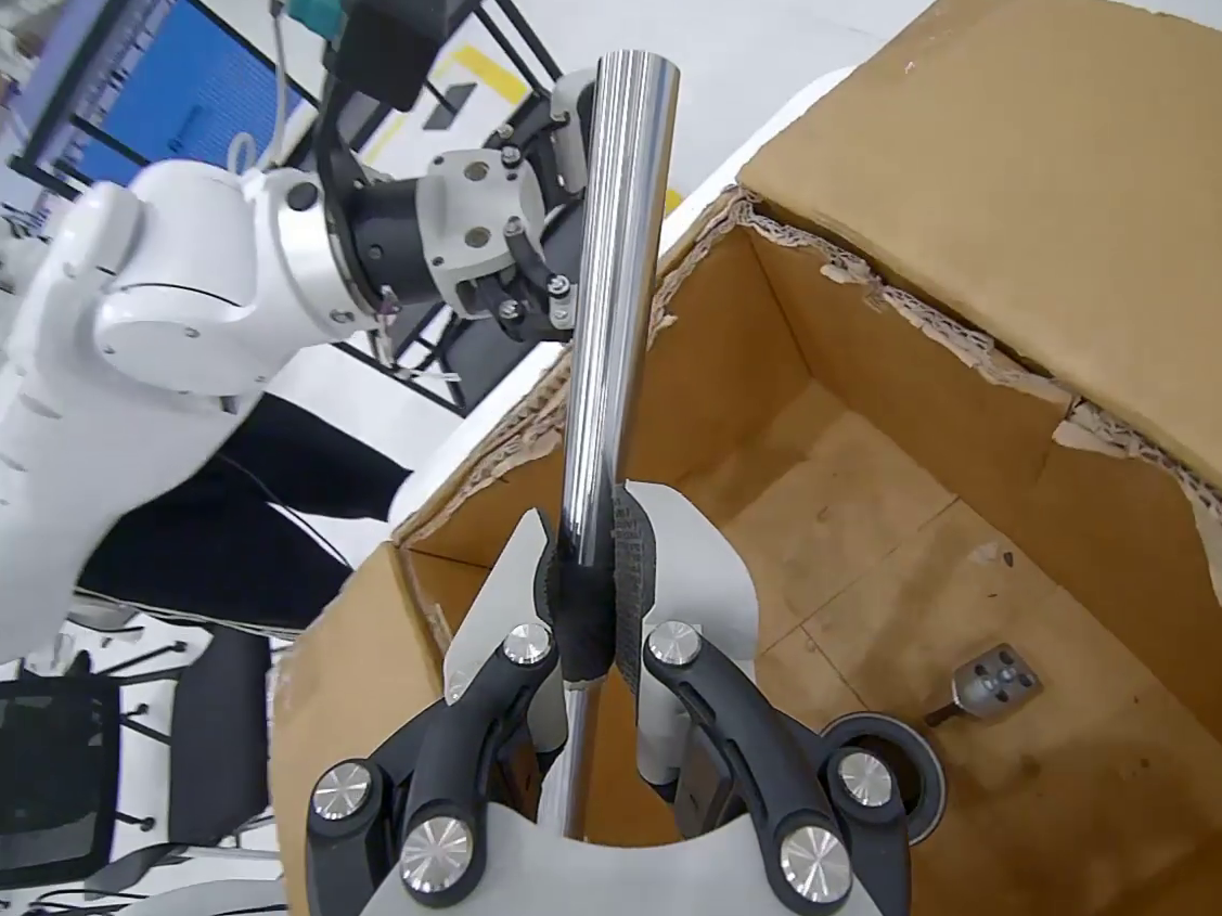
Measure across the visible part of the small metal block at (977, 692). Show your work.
Actual size ≈ 5.5 cm
Endpoints: (926, 721), (1028, 664)
Apparent size = √((1028 - 926)² + (721 - 664)²) = 117 px
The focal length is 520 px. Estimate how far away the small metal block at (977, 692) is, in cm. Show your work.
Distance from the camera = focal length × actual size / apparent size = 520 × 5.5 / 117 = 24.4 cm
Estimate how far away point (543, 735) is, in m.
0.088
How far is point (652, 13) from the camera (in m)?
1.754
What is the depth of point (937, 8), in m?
0.184
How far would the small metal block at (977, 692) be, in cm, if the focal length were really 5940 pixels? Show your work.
Distance from the camera = focal length × actual size / apparent size = 5940 × 5.5 / 117 = 279.2 cm
